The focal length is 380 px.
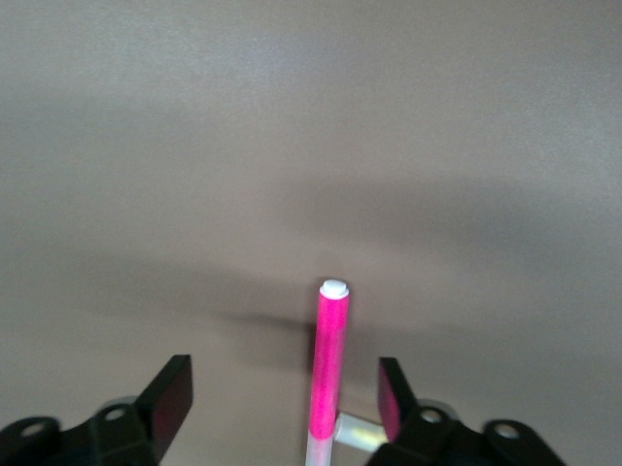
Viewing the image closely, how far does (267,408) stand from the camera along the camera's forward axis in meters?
0.228

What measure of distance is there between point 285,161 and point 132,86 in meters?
0.083

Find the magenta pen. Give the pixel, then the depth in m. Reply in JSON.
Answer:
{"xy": [328, 364], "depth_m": 0.206}

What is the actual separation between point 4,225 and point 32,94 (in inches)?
2.97

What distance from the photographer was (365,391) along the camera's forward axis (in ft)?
0.724

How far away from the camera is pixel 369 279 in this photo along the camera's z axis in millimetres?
202

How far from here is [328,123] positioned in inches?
7.18

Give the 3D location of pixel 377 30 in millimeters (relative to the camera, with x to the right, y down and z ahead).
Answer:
(29, -93, 170)

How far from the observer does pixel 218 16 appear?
0.173 metres

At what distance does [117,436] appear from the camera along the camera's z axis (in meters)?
0.101

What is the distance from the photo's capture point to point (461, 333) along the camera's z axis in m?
0.207

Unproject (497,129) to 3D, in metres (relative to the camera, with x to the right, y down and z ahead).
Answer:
(0.088, -0.050, 0.178)

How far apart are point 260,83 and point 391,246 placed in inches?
4.08

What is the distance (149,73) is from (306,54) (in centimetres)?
7.7

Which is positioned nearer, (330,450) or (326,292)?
(326,292)

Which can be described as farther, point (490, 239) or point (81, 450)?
point (490, 239)

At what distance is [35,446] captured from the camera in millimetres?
96
